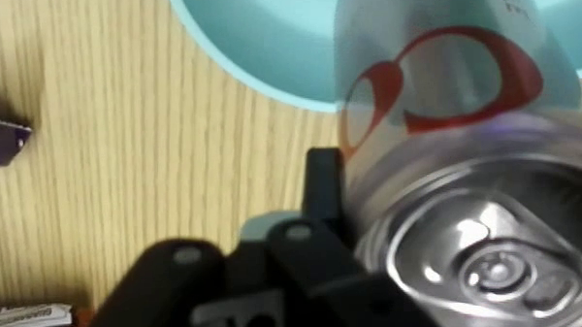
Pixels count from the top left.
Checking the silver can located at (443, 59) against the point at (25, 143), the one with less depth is the silver can located at (443, 59).
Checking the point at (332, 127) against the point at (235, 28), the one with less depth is the point at (235, 28).
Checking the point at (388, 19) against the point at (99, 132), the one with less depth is the point at (388, 19).
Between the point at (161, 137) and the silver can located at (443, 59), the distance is 17 cm.
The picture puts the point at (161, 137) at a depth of 29 cm.
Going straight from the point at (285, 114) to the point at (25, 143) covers 11 cm.
